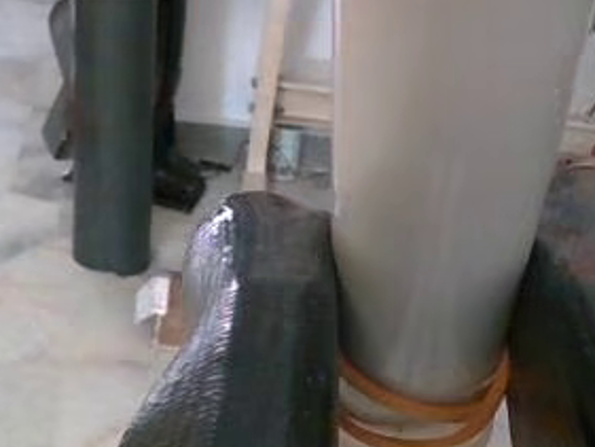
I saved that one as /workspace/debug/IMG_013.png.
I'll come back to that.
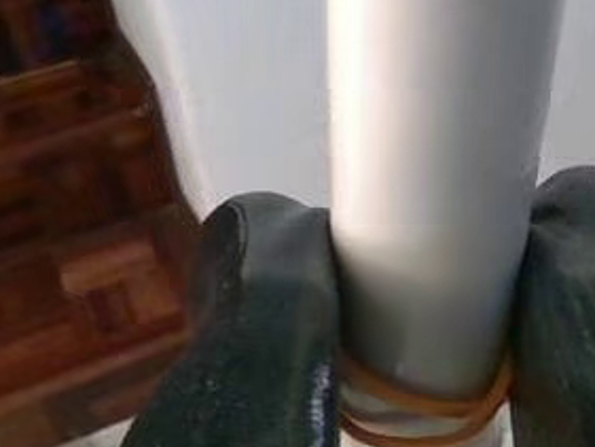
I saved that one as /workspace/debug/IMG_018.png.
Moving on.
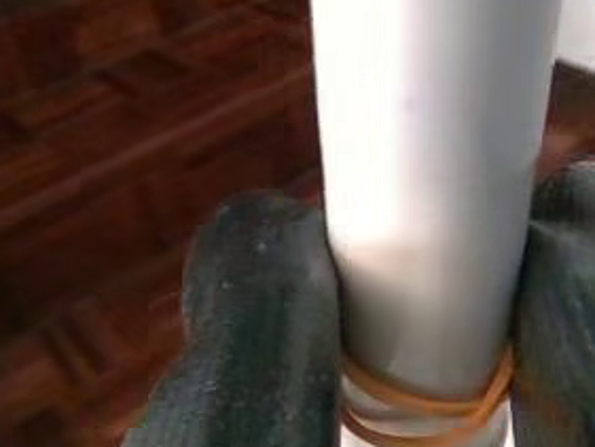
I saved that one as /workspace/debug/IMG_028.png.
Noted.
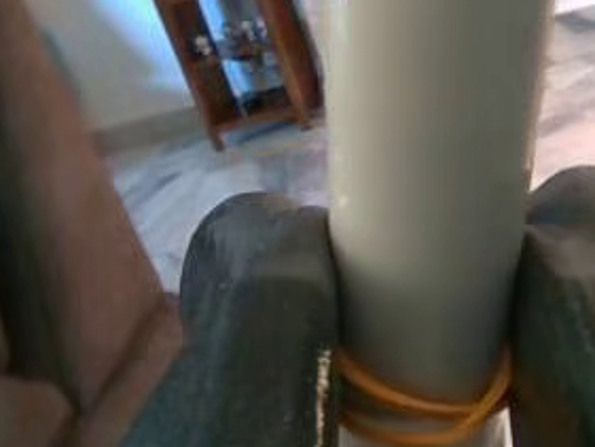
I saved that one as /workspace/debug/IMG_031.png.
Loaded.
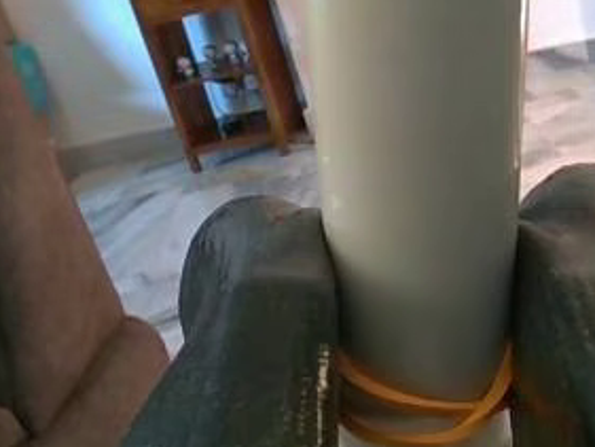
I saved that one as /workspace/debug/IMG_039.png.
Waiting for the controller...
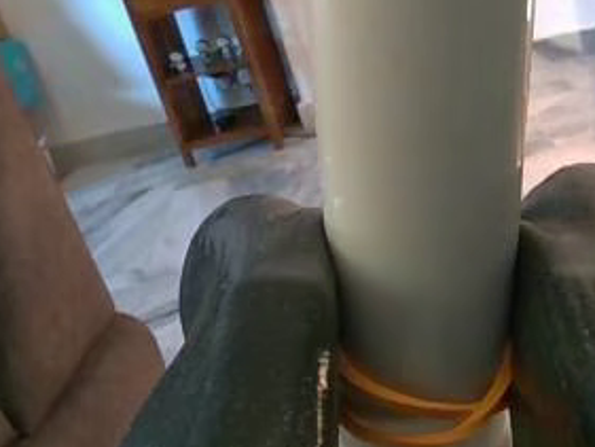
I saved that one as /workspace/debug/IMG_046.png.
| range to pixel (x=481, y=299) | 0.083 m |
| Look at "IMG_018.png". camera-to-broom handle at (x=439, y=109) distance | 0.071 m |
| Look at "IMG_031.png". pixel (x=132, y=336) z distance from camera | 0.933 m |
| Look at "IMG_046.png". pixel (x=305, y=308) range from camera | 0.078 m |
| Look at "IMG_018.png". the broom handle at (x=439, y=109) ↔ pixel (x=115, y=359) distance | 0.947 m |
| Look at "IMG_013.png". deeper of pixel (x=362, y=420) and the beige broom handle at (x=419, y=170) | pixel (x=362, y=420) |
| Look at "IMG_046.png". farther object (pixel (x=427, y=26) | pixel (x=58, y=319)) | pixel (x=58, y=319) |
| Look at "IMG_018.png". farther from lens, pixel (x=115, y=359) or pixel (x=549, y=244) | pixel (x=115, y=359) |
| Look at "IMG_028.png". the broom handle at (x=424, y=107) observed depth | 0.069 m |
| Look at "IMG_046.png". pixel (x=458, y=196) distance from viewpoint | 0.079 m |
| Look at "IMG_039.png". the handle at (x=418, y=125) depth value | 0.077 m |
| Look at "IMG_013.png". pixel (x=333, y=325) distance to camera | 0.078 m |
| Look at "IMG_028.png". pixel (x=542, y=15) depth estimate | 0.068 m |
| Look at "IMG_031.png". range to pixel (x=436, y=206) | 0.079 m |
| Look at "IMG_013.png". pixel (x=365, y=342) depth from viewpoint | 0.090 m |
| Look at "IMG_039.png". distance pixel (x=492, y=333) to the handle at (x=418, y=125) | 0.023 m |
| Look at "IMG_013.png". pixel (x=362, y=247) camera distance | 0.083 m |
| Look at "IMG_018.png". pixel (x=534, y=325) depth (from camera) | 0.078 m |
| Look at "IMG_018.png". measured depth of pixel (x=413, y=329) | 0.085 m |
